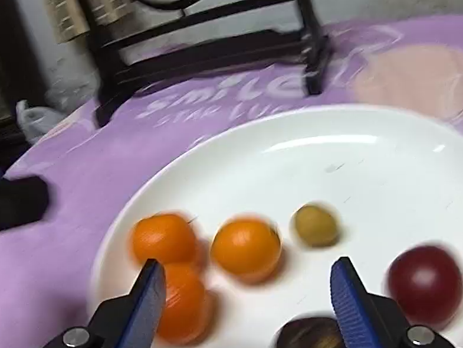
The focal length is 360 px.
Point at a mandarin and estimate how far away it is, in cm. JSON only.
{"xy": [247, 245], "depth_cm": 18.8}
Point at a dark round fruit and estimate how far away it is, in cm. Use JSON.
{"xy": [424, 279], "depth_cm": 13.7}
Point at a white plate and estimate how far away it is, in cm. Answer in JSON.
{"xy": [404, 181], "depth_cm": 23.4}
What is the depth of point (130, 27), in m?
1.201
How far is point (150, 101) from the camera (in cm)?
52.3
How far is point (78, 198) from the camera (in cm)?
35.6
